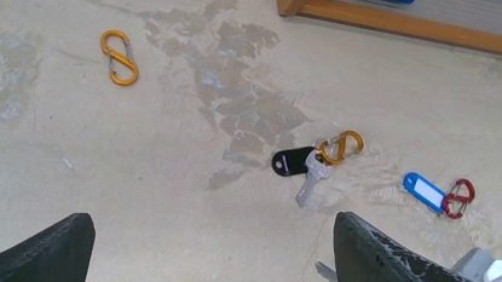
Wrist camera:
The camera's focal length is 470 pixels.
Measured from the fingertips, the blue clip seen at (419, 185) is 33.3cm away.
